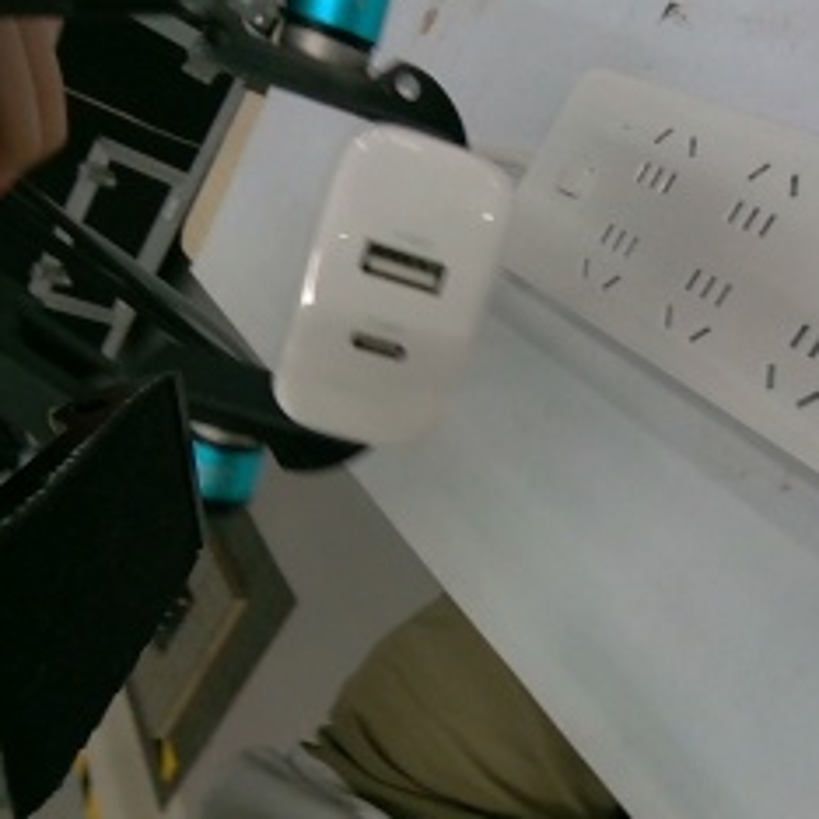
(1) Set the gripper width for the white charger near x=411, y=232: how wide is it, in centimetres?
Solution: It measures about 2.5 centimetres.
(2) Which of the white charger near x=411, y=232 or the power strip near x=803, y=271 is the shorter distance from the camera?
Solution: the white charger
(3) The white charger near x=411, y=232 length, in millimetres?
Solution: 46 millimetres, roughly.
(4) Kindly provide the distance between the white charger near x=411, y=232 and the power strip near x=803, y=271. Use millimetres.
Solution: About 158 millimetres, straight-line.
